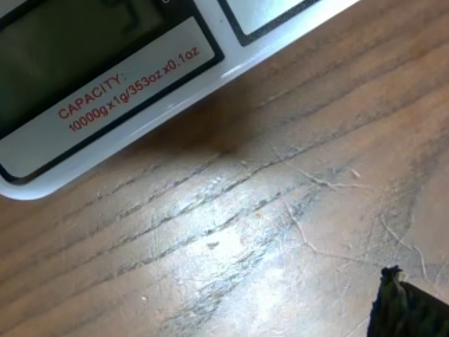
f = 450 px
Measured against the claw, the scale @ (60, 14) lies left.
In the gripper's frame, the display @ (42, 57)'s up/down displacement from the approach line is 1.7 inches up.
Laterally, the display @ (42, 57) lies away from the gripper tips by 1.2 inches left.
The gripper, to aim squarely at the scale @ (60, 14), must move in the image up.
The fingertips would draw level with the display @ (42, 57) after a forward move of 1.6 inches.
